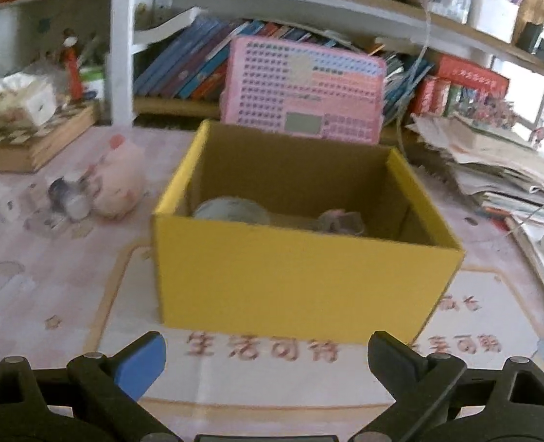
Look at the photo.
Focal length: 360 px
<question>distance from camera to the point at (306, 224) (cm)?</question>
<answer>47.7 centimetres</answer>
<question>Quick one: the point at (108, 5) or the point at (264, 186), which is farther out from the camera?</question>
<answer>The point at (108, 5)</answer>
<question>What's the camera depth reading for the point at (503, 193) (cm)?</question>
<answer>57.4 centimetres</answer>
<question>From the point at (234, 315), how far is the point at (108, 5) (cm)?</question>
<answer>95.0 centimetres</answer>
